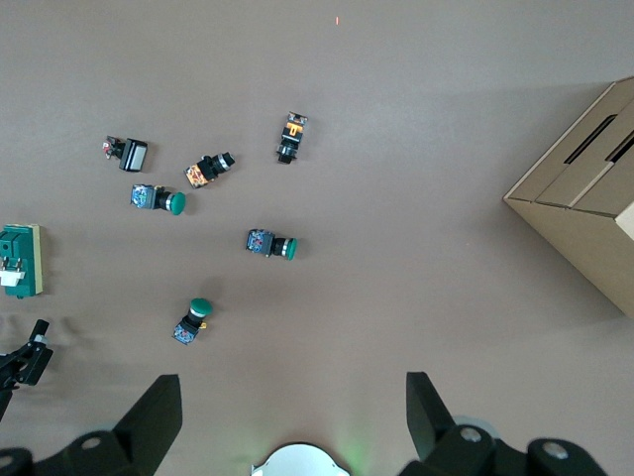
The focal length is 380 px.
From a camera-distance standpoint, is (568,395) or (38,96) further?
(568,395)

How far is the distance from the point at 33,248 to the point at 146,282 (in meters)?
0.191

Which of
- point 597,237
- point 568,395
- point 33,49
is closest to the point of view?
point 597,237

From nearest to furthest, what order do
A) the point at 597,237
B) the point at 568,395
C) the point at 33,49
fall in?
the point at 597,237 → the point at 33,49 → the point at 568,395

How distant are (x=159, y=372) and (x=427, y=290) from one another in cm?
50.6

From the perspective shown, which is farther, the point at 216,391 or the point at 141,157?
the point at 216,391

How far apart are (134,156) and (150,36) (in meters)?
0.187

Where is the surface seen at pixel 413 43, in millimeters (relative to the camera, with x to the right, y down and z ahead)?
(145, -303, 587)

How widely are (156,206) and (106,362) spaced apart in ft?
1.041

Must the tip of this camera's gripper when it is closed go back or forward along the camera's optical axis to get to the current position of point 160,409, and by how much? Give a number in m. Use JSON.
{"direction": "back", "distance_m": 0.033}

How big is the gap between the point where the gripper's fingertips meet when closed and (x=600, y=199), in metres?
0.426

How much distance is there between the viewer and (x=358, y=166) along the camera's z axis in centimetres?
62.4

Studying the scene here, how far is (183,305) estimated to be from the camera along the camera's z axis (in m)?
0.674

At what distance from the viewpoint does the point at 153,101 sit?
610 millimetres

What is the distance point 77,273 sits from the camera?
66.6 centimetres

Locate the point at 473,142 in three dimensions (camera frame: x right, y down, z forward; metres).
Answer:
(0.247, -0.156, 0.613)

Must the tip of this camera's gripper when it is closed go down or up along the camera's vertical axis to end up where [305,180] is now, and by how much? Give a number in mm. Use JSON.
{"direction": "up", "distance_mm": 156}

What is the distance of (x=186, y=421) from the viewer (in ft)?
2.358

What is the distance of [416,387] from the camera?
0.136 metres

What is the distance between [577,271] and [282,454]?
24.34 inches

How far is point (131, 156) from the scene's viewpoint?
1.963 ft

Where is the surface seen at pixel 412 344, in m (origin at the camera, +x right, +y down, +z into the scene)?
(0.166, 0.187, 0.680)

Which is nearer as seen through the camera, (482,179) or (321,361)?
(482,179)

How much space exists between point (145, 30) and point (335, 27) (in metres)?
0.295

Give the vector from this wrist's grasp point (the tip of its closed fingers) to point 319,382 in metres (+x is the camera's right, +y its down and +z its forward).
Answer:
(0.011, 0.200, 0.534)

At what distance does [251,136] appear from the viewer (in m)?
0.617

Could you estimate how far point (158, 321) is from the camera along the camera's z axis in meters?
0.681
